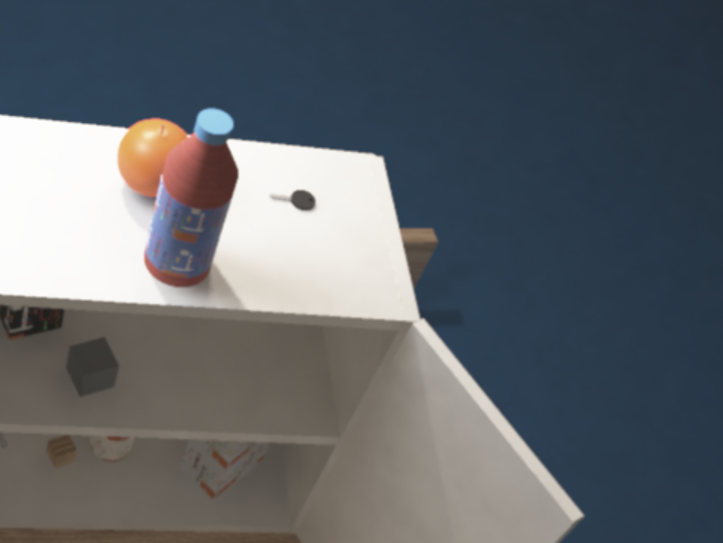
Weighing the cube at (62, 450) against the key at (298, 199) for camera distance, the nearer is the key.
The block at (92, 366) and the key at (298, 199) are 279 millimeters apart.
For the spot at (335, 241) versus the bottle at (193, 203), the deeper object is the spot at (335, 241).
